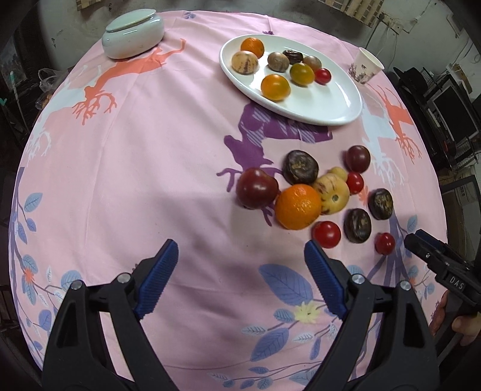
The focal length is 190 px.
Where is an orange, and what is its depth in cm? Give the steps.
Pixel: (298, 205)
Opposite edges: (280, 223), (315, 189)
Size in the image = √((315 - 280)² + (223 - 189)²) = 49 px
Actual size ≈ 4.6 cm
Depth = focal length × actual size / size in the image = 190 × 4.6 / 49 = 17.8 cm
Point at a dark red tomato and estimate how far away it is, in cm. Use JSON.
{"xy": [384, 244], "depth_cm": 18.2}
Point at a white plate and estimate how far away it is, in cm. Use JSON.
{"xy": [334, 103], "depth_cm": 26.7}
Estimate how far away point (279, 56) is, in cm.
24.9
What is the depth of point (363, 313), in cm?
4.8
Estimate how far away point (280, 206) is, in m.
0.172
